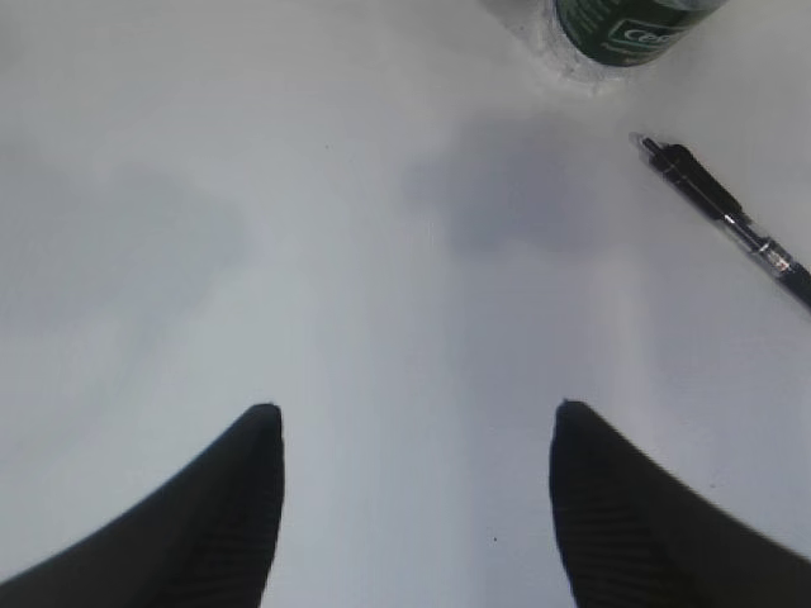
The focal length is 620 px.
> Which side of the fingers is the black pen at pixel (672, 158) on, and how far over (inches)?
Right 4.8 inches
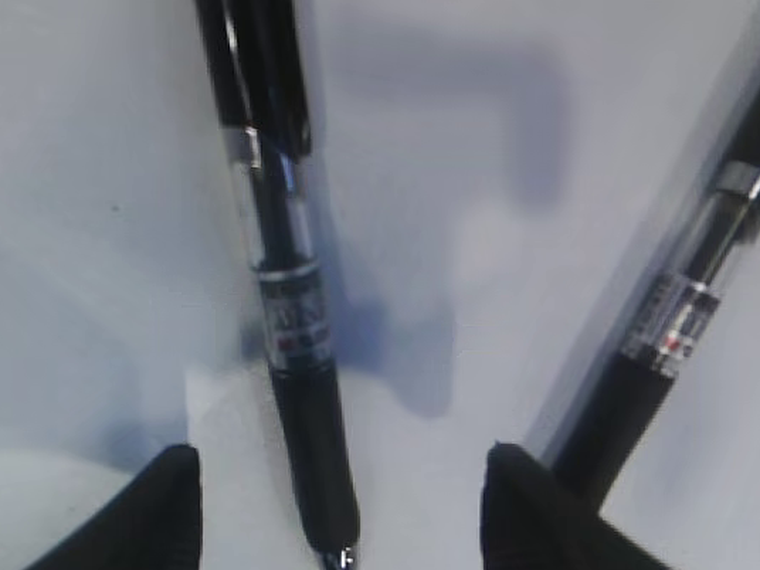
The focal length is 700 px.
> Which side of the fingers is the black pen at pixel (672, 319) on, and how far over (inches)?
Right 2.5 inches
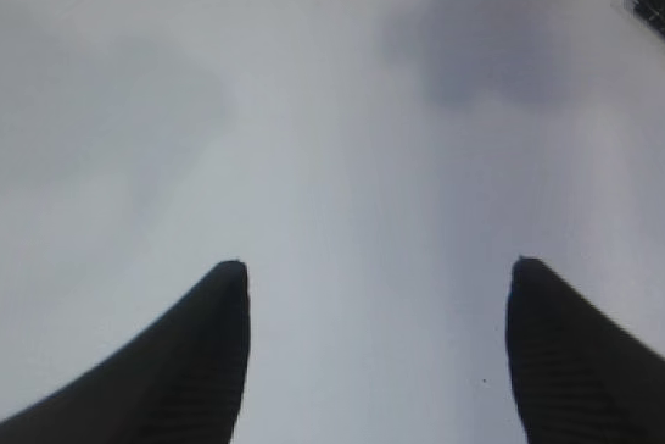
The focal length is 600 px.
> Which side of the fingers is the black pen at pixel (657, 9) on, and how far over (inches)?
Right 5.3 inches
